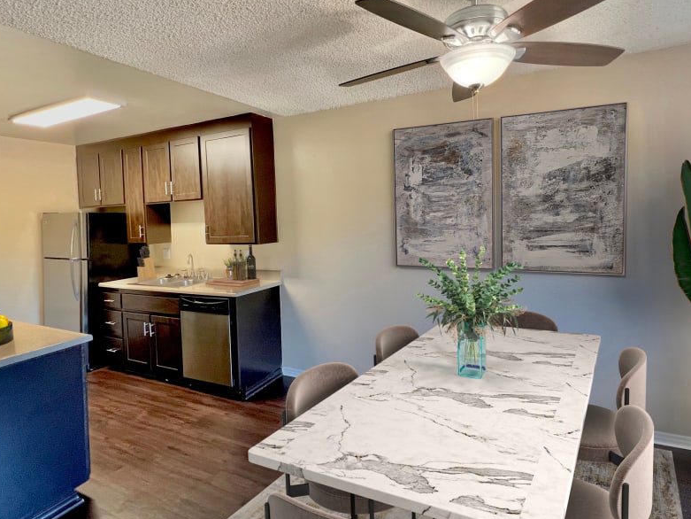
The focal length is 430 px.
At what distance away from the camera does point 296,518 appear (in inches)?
38.8

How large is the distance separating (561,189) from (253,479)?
2.60m

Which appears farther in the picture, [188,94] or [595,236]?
[188,94]

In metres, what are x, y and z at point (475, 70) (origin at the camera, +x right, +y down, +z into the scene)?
(0.49, -0.71, 1.59)

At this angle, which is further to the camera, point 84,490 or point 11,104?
point 11,104

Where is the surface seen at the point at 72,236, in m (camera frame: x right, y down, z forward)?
(-2.81, -0.24, 4.45)

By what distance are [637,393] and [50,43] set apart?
329 cm

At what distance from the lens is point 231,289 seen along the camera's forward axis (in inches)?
147

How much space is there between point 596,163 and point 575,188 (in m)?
0.19

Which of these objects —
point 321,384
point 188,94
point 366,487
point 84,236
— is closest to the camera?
point 366,487

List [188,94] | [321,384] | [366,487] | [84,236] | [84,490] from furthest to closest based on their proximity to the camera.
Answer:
1. [84,236]
2. [188,94]
3. [84,490]
4. [321,384]
5. [366,487]

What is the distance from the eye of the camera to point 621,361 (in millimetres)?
2004

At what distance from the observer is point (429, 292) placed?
334cm

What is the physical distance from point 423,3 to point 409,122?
1471 mm

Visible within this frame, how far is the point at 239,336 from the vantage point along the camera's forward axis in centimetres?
363

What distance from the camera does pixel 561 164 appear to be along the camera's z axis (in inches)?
109

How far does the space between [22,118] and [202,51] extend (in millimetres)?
2575

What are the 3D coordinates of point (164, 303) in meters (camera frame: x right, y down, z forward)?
(-1.65, 0.40, 3.95)

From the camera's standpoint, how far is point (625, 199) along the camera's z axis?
263 cm

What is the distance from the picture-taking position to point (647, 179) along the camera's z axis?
259cm

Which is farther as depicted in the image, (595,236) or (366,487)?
(595,236)

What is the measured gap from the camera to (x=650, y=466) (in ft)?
4.05

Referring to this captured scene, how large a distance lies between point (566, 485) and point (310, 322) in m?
3.04
